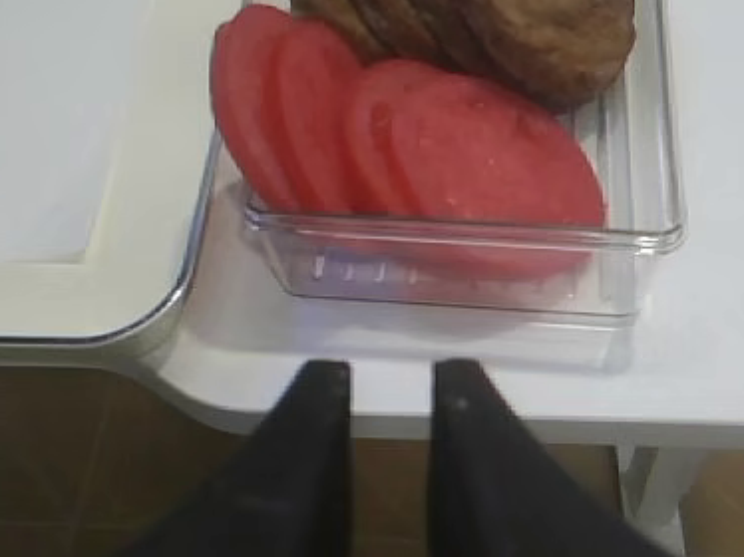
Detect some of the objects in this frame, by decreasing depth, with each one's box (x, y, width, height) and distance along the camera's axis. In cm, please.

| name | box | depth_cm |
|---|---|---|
| red tomato slice | [390, 76, 215, 201] | 32.4 |
| red tomato slice | [269, 20, 93, 193] | 31.5 |
| red tomato slice | [344, 60, 102, 155] | 30.0 |
| red tomato slice | [211, 4, 89, 207] | 29.6 |

